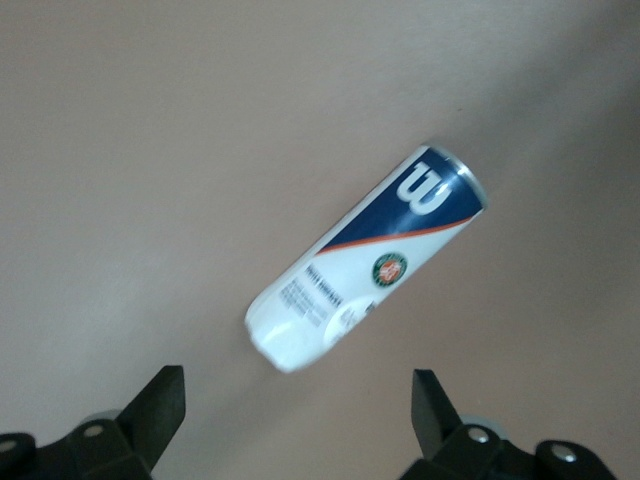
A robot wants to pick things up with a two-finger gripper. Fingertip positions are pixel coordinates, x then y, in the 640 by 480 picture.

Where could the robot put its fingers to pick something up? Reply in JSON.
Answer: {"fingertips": [[322, 221], [394, 298]]}

